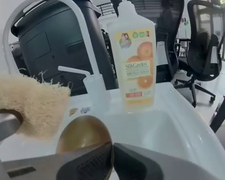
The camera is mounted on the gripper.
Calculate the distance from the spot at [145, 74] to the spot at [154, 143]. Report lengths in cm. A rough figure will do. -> Roughly 22 cm
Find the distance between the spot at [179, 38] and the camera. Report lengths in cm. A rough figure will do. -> Roughly 176 cm
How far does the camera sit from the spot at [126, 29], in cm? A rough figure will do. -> Roughly 15 cm
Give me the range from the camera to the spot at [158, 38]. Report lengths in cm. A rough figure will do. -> Roughly 48 cm
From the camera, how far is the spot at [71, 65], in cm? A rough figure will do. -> Roughly 45 cm
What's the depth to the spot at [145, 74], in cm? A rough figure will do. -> Roughly 19 cm
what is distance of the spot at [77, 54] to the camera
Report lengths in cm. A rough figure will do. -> Roughly 43 cm
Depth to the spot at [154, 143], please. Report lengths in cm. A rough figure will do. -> Roughly 23 cm
